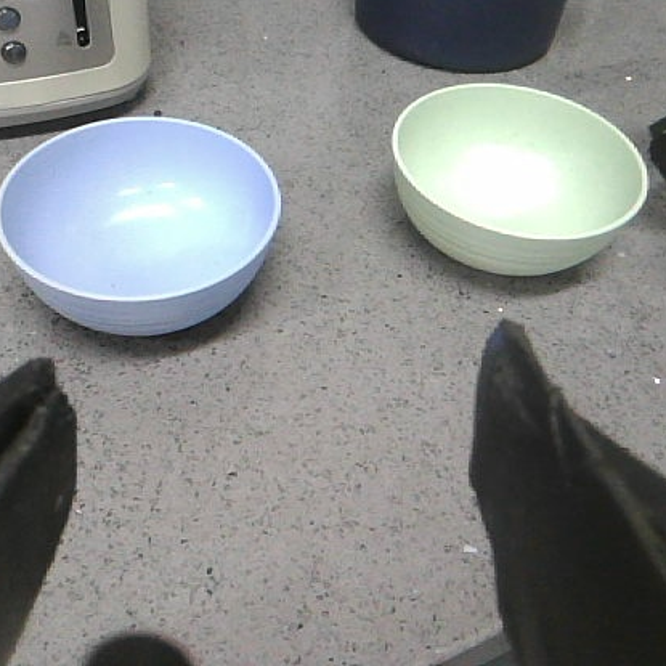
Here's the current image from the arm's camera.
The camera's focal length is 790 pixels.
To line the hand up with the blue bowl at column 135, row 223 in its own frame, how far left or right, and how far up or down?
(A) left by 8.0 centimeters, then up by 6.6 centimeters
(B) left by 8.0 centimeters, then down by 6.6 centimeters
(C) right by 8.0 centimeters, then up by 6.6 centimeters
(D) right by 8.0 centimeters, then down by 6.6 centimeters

B

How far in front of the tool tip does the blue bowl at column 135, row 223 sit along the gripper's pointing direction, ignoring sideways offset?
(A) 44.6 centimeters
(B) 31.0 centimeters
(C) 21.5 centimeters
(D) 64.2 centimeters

B

